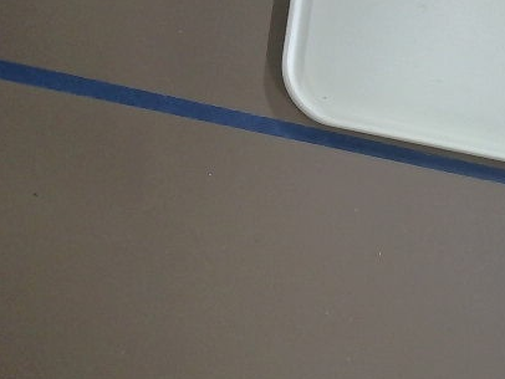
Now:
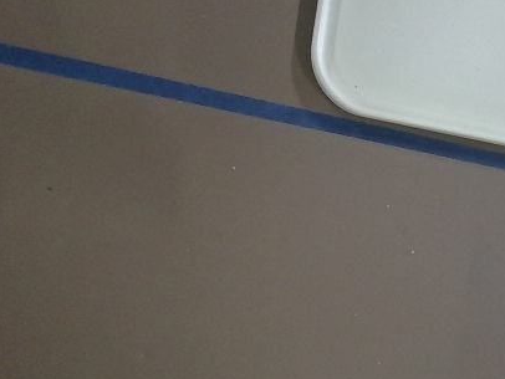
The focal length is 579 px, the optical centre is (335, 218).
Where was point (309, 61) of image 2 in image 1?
[280, 74]
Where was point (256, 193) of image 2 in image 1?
[231, 198]
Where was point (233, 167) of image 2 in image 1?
[208, 173]
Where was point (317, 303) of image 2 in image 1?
[289, 303]
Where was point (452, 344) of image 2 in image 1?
[418, 341]
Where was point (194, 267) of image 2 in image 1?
[171, 269]
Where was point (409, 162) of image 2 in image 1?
[376, 169]
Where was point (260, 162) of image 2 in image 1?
[234, 169]
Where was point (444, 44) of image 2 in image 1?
[408, 58]
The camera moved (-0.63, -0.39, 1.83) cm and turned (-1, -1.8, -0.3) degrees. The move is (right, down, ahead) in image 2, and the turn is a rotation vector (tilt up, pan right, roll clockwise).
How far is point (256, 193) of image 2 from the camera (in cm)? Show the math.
Same point in image 1: (231, 198)
Lens distortion: small
Without the rotation = (231, 198) rotated by (1, 1.8, 0.3) degrees = (250, 188)
Parallax in x = 250 - 256 = -6 px, too small to triangulate
Depth ≈ 30.3 cm
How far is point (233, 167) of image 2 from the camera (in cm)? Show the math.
Same point in image 1: (208, 173)
Lens distortion: small
Without the rotation = (208, 173) rotated by (1, 1.8, 0.3) degrees = (227, 163)
Parallax in x = 227 - 233 = -6 px, too small to triangulate
Depth ≈ 29.9 cm
